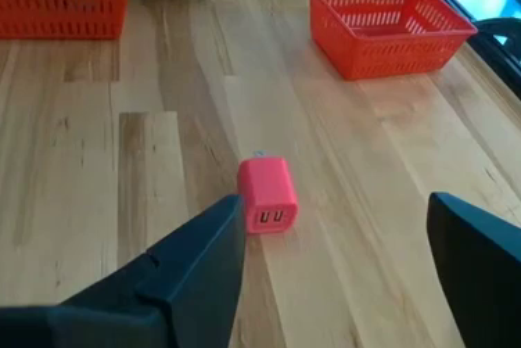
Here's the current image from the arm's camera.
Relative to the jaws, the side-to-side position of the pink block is 3.3 cm left.
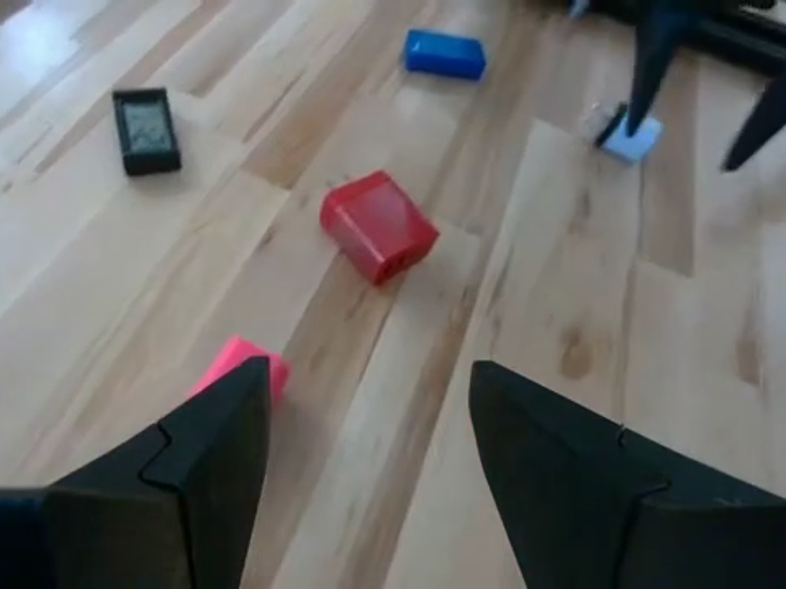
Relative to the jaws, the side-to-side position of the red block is 2.1 cm right.
